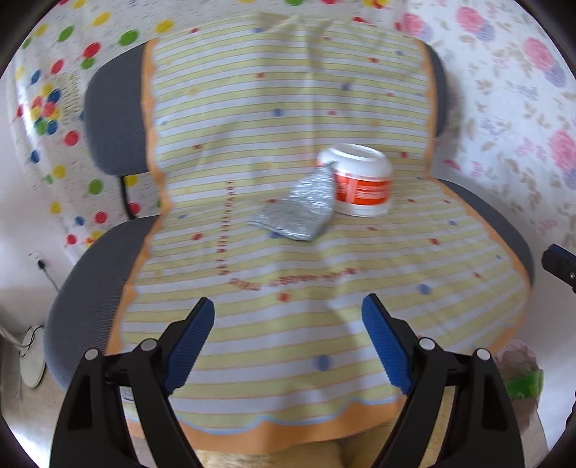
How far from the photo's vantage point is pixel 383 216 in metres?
0.312

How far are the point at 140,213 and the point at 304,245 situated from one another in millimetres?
556

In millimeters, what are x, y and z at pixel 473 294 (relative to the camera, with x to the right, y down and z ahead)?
(225, 62, 192)

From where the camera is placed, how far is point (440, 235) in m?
0.275

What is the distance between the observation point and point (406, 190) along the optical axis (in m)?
0.381

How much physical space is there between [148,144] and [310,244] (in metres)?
0.329

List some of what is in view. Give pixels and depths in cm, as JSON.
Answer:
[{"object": "foil wrapper", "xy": [302, 207], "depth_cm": 31.9}]

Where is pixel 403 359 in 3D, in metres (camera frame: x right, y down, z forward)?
(0.042, 0.043, 0.065)

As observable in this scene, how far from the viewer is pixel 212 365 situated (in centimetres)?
16.2

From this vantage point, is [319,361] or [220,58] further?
[220,58]

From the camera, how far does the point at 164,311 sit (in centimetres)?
20.7

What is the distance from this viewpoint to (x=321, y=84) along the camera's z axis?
30.7 centimetres

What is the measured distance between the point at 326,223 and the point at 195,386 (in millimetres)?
240

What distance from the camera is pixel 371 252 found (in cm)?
24.9

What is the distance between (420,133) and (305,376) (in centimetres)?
50.0

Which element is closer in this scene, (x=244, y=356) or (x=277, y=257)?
(x=244, y=356)

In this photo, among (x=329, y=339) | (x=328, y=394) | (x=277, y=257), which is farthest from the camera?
(x=277, y=257)

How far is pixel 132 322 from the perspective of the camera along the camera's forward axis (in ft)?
0.638
